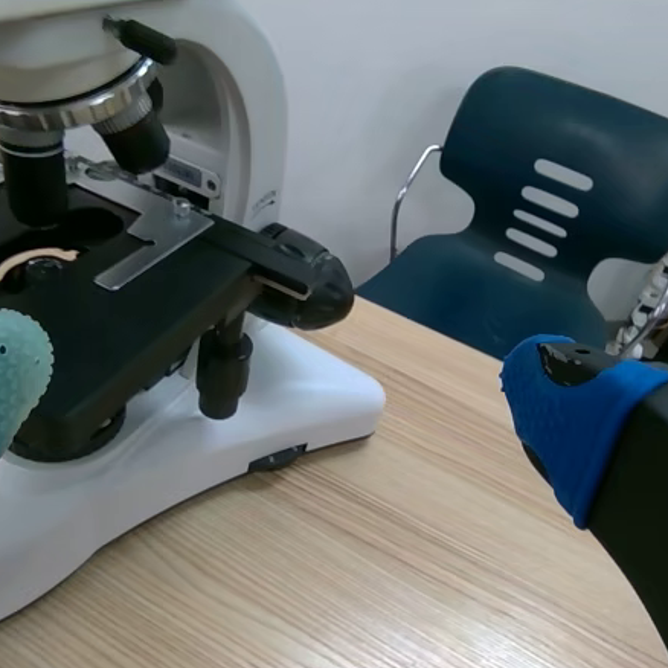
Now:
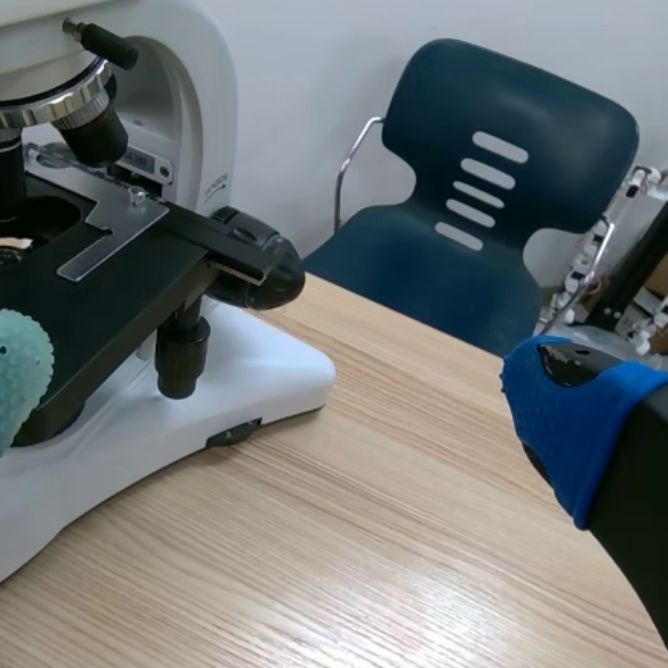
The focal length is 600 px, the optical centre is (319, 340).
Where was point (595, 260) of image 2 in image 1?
[666, 292]
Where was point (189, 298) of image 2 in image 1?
[231, 312]
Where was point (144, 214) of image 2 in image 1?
[187, 226]
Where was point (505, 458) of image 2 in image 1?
hidden
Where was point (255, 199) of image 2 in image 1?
[309, 225]
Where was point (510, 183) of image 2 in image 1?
[573, 212]
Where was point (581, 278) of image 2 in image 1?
[650, 311]
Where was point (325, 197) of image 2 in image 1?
[381, 226]
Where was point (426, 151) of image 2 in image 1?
[485, 179]
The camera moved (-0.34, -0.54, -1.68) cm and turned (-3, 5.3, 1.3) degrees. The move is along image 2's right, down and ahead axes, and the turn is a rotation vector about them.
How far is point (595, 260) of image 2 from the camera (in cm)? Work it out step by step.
In image 1: (666, 292)
Lens distortion: small
Without the rotation = (666, 292) rotated by (3, -5.3, -1.3) degrees = (596, 256)
Shift in y = 256 - 260 = -4 px, too small to triangulate
Depth ≈ 168.6 cm
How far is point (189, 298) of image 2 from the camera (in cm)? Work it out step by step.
In image 1: (231, 312)
Lens distortion: small
Without the rotation = (231, 312) rotated by (3, -5.3, -1.3) degrees = (172, 282)
Shift in x = 172 - 189 = -17 px
Pixels from centre = 172 - 319 = -147 px
Depth = (focal length × move right - pixels from centre × move ahead) / shift = (600 × (-0.34) - (-147) × (-1.68)) / (-17) = (-204 - 246.96) / (-17) = -450.96 / (-17) = 26.5 cm
